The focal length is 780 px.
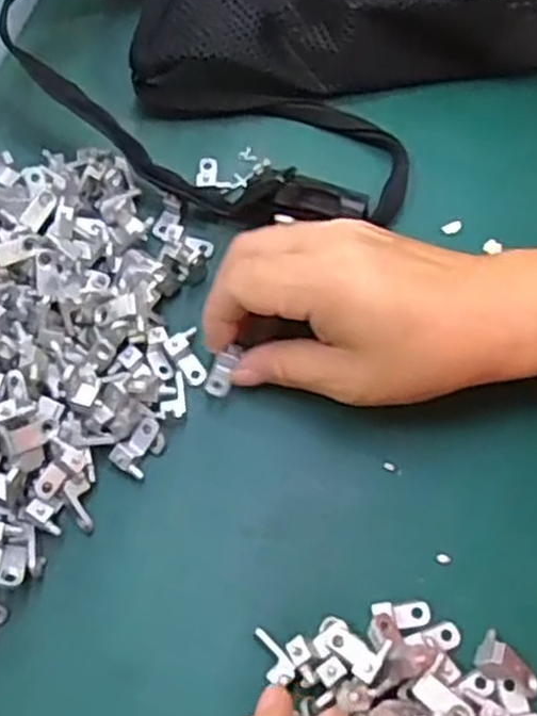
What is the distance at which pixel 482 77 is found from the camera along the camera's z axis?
0.413 meters

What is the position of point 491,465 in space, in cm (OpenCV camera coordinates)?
(9.4, 4.5, 33.2)

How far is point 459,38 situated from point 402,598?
265mm

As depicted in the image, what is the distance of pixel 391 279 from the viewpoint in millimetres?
289

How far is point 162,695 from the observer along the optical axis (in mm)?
290

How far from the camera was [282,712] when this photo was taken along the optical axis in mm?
259

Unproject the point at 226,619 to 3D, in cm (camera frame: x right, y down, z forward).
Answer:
(-1.7, 10.3, 30.3)

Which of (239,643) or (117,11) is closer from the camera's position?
(239,643)

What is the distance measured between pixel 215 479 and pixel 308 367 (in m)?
0.065

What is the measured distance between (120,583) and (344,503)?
0.098 meters

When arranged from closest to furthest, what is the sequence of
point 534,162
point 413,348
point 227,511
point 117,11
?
point 413,348
point 227,511
point 534,162
point 117,11

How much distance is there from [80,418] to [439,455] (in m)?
0.154

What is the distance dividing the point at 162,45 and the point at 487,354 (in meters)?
0.225

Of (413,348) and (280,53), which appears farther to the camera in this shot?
(280,53)

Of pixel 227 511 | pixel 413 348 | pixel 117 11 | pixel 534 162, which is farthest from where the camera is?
pixel 117 11

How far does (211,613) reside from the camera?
30.5cm

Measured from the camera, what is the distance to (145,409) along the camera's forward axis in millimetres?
338

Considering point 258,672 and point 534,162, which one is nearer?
point 258,672

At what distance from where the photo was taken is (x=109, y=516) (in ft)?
1.057

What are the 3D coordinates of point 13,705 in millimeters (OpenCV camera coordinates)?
(-98, 134, 292)

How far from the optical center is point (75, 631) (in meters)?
0.302

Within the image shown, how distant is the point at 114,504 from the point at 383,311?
13.8 cm

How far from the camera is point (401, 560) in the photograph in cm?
31.7
